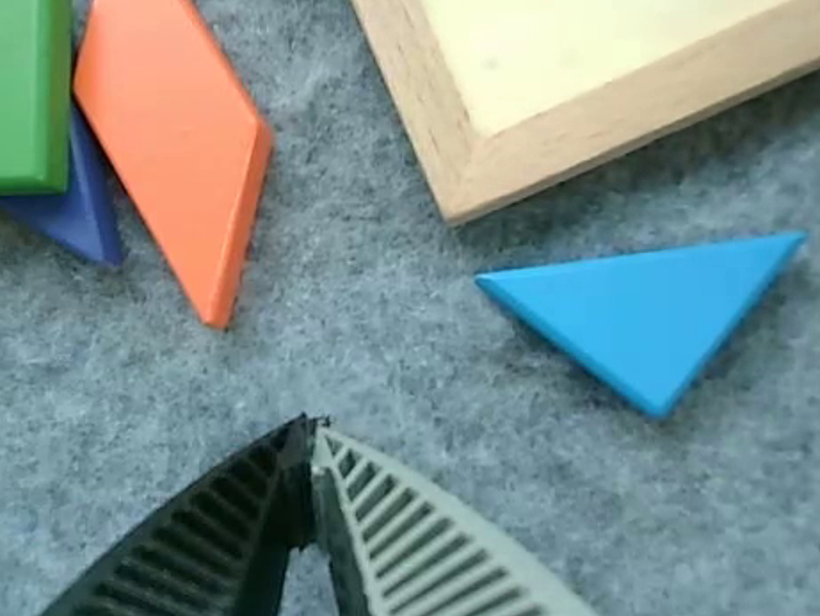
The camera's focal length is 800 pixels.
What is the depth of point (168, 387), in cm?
13.5
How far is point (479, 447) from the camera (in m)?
0.124
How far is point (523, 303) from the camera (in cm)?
11.7
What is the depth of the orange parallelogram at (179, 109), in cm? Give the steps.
Actual size ≈ 2.5 cm
Endpoints: (106, 152), (237, 77)
Size in the image = √((237 − 106)² + (152 − 77)²) = 151 px
Distance from the camera = focal length × actual size / size in the image = 800 × 2.5 / 151 = 13.2 cm
